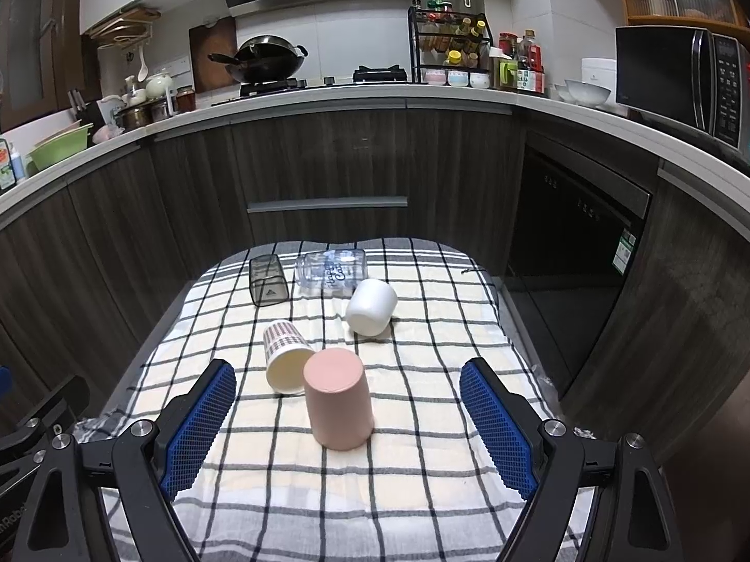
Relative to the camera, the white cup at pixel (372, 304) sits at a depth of 44.5 centimetres.
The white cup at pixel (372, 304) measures 6.1 centimetres across.
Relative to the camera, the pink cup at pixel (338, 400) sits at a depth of 27.5 centimetres.
